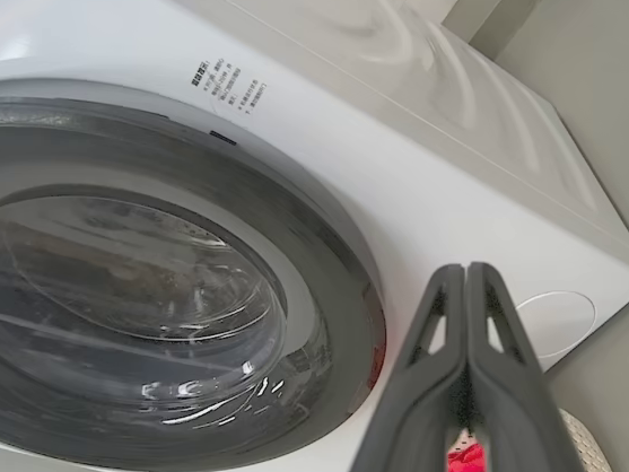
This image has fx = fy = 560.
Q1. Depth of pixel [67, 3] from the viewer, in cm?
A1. 42.4

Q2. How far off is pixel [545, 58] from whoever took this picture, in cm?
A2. 102.2

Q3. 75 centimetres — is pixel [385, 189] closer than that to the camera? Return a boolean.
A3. True

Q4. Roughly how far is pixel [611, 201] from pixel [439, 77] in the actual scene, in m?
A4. 0.299

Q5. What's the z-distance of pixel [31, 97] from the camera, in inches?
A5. 17.5

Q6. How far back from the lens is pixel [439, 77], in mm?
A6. 633

